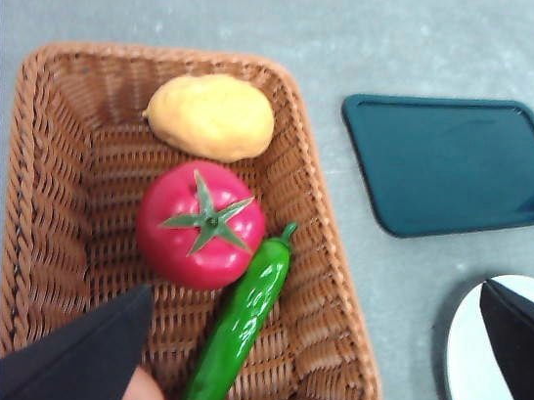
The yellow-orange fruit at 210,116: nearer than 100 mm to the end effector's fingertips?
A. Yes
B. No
B. No
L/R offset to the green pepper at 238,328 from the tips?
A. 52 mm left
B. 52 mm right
A. 52 mm left
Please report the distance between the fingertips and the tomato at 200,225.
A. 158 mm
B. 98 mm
A. 158 mm
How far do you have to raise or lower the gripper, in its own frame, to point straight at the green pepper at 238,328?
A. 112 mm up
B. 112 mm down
B. 112 mm down
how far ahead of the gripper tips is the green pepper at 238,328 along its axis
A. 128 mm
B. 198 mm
A. 128 mm
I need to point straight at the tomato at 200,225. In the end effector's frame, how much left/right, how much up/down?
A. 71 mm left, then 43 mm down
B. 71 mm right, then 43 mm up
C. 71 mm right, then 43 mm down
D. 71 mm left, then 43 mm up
A. 71 mm left, then 43 mm down
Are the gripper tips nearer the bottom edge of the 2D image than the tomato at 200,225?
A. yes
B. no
A. yes
